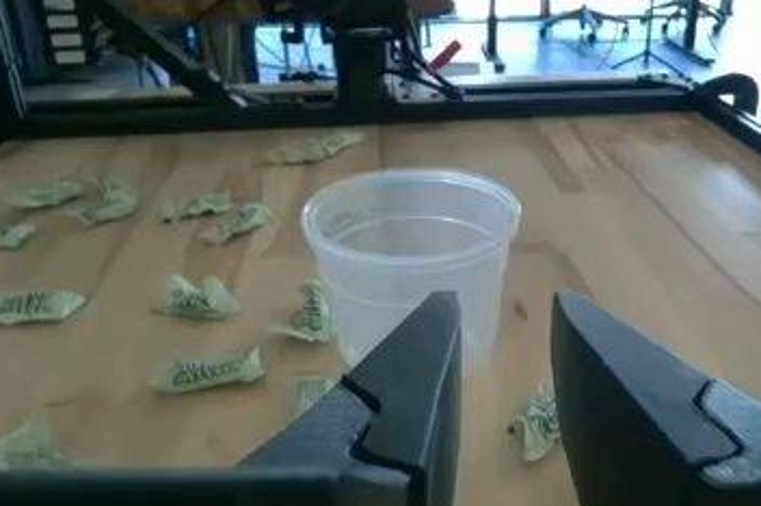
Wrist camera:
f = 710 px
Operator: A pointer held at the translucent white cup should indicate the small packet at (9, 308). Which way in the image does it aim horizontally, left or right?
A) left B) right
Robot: A) left
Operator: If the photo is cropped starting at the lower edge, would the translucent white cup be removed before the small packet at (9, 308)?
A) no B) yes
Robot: A) no
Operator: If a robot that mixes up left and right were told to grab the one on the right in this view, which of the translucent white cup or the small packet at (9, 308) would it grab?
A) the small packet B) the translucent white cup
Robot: A) the small packet
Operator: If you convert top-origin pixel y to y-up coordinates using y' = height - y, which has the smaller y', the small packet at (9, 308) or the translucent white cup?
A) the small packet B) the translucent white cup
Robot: A) the small packet
